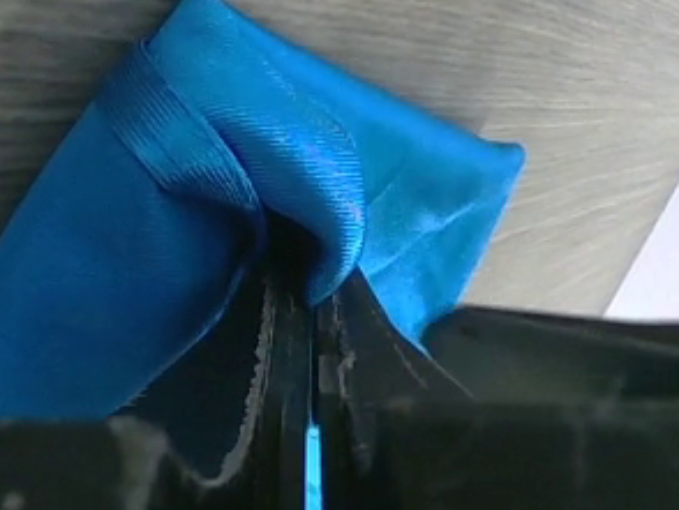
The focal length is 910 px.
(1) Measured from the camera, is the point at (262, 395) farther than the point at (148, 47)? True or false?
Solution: false
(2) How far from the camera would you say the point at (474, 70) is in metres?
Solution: 0.224
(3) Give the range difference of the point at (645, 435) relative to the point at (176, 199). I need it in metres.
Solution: -0.098
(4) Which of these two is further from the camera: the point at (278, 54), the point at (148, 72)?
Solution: point at (278, 54)
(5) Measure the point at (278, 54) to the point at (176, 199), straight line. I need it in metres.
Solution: 0.030
